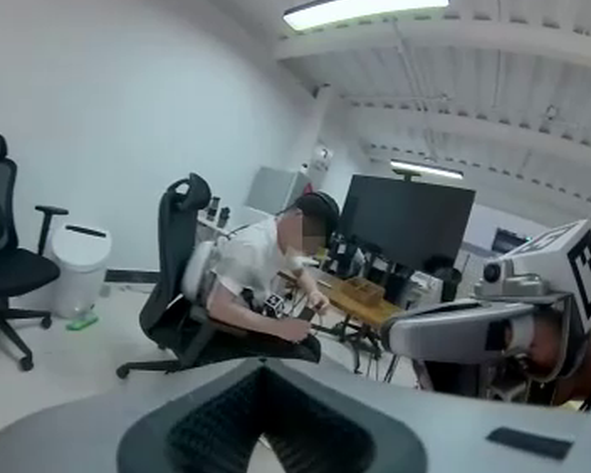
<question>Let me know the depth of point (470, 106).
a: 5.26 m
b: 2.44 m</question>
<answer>b</answer>
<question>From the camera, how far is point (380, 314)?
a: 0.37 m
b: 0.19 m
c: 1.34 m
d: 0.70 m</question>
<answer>c</answer>
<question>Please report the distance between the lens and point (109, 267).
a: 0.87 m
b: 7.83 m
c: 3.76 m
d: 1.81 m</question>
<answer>d</answer>
